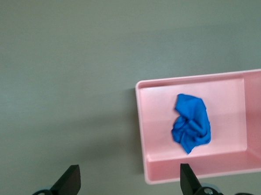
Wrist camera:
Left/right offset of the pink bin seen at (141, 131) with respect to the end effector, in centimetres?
Right: 1.4 centimetres.
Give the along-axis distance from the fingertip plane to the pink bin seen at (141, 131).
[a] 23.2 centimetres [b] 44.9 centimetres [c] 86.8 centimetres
[a]
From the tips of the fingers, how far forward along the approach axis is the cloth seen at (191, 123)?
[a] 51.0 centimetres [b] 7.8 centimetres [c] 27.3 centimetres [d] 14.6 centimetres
[c]
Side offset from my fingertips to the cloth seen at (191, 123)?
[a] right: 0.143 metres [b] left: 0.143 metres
[a]
